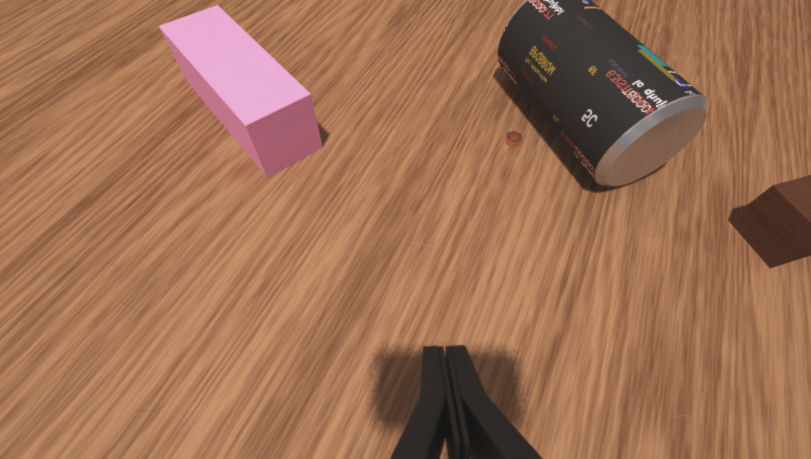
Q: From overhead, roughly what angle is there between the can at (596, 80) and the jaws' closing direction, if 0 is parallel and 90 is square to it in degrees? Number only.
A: 69
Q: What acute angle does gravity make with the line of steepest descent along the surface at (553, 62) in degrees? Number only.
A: 31
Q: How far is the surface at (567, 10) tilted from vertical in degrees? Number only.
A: 74
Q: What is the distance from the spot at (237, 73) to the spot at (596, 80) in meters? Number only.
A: 0.202
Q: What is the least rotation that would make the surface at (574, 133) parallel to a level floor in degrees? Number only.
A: 86
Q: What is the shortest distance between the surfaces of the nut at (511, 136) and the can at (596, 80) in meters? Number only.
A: 0.017
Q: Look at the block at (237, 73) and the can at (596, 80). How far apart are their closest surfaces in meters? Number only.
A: 0.134
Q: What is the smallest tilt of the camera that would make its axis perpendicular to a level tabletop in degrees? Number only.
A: 32
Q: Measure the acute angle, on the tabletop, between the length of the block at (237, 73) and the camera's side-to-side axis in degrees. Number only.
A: 50
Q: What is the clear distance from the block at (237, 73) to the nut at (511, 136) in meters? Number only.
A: 0.121
